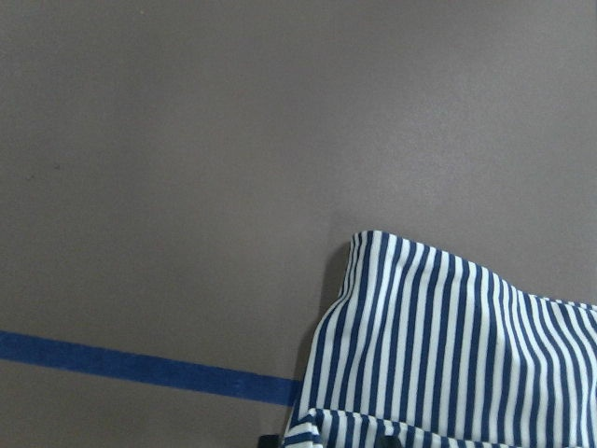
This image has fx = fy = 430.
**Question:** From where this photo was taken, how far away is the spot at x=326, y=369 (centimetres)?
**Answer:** About 17.1 centimeters.

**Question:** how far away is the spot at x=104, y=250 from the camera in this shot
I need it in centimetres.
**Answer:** About 17.5 centimeters.

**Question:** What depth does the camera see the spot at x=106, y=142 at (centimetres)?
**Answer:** About 18.6 centimeters.

